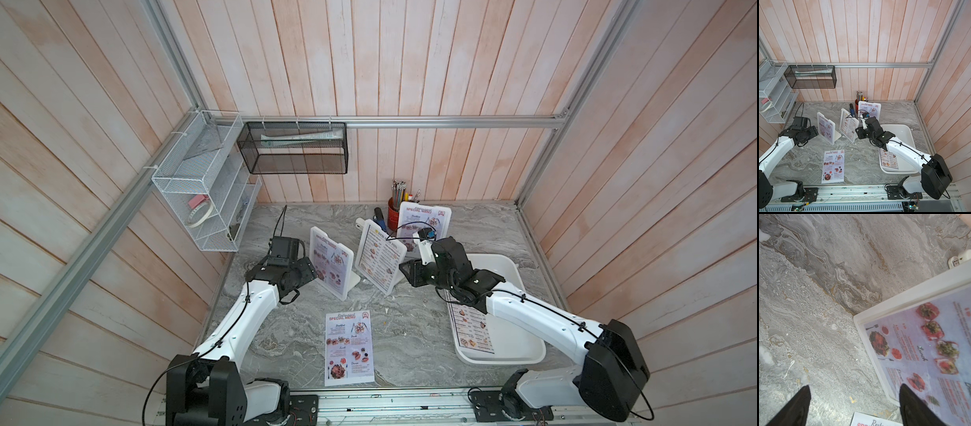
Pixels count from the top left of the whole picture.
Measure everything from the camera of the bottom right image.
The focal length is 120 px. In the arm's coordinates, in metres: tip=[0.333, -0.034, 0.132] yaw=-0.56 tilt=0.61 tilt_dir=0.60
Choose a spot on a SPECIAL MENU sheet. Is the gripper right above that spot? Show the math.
SPECIAL MENU sheet: pixel (954, 346)
Spot straight below the gripper: (836, 359)
Offset right in the picture: about 0.083 m
Offset up in the picture: about 0.031 m
Picture right, in the arm's axes = (cos(yaw), sin(yaw)) = (cos(-0.56), sin(-0.56)) = (0.847, -0.531)
Picture up, in the arm's axes = (-sin(yaw), cos(yaw)) = (0.531, 0.847)
Move = offset right * picture right + offset up * picture up = 0.083 * (0.847, -0.531) + 0.031 * (0.531, 0.847) = (0.087, -0.018) m
New position = tip + move = (0.333, -0.034) + (0.087, -0.018) = (0.420, -0.052) m
Length of the move = sqrt(0.087^2 + (-0.018)^2) = 0.089 m
Lined up (within 0.02 m)? 0.089 >= 0.02, so no
